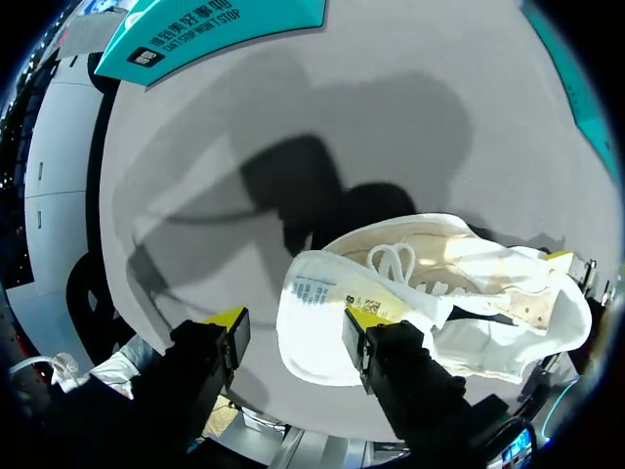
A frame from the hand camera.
[request] Give me the depth of the surface at x=167, y=320. [centimetres]
[reply] 30.8cm.
[request] Find the distance between the surface at x=196, y=253 and the camera. [centimetres]
[reply] 24.6cm.
[request] Tell me if the surface at x=390, y=231 is beyond 40cm from the camera.
[reply] No.
[request] How much distance separates the camera from the surface at x=152, y=106? [centimetres]
[reply] 24.5cm.
[request] Quick one: the surface at x=182, y=309 nearer the lens than the surface at x=183, y=173?
[reply] No.
[request] Is the surface at x=364, y=71 nearer than 6.1cm to the camera or not?
[reply] No.
